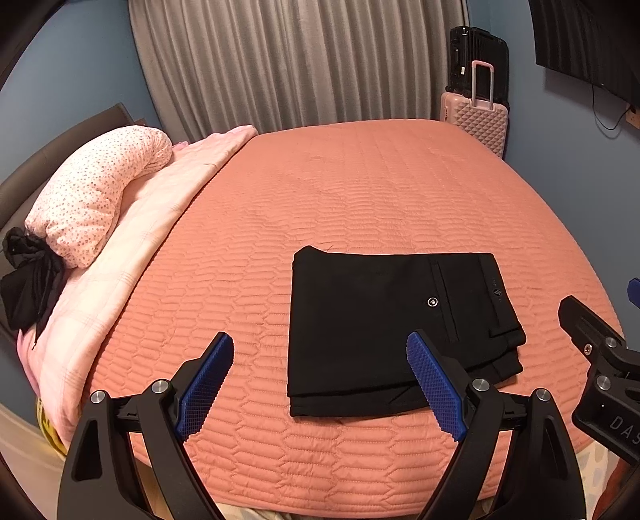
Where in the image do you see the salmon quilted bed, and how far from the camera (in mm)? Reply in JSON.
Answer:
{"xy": [360, 192], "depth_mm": 600}

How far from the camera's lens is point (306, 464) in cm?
22.2

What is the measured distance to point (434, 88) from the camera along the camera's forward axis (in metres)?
1.249

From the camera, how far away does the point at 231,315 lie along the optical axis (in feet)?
1.279

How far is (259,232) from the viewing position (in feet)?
1.764

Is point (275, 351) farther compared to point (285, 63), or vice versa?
point (285, 63)

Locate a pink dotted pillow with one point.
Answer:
(96, 192)

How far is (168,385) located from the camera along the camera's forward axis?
0.222 feet

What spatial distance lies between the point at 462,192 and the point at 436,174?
11.5 cm

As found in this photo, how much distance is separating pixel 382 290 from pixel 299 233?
9.43 inches

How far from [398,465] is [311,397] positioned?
0.439ft

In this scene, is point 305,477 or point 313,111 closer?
point 305,477

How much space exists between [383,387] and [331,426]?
0.261ft

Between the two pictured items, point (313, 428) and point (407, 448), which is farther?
point (313, 428)

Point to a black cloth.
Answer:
(28, 280)

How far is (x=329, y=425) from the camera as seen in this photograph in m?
0.254

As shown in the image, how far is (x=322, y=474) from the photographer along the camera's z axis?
21.2 centimetres

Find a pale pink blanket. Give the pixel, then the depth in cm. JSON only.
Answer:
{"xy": [132, 248], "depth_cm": 51.8}

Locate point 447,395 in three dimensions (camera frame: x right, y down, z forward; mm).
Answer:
(43, 44, 70)

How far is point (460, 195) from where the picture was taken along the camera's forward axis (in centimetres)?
55.0

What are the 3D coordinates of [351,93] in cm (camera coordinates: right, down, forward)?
(18.9, -119.3, 138.3)
